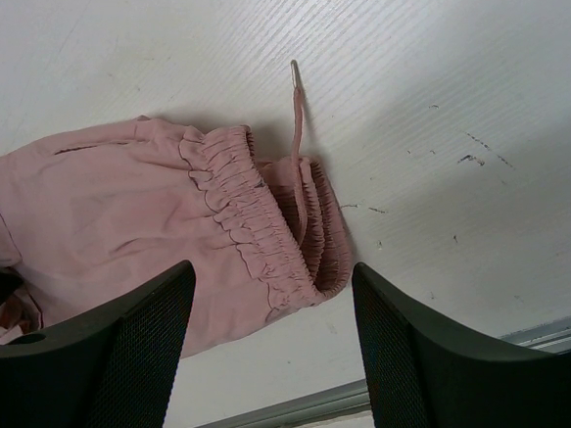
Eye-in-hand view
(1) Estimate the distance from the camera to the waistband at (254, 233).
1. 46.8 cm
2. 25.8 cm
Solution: 2
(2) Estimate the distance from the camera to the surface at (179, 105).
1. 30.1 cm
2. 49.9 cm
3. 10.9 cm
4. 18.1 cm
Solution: 1
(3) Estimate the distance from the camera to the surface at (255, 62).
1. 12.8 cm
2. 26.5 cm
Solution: 2
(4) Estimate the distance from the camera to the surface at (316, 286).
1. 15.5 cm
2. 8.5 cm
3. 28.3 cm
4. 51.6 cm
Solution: 3
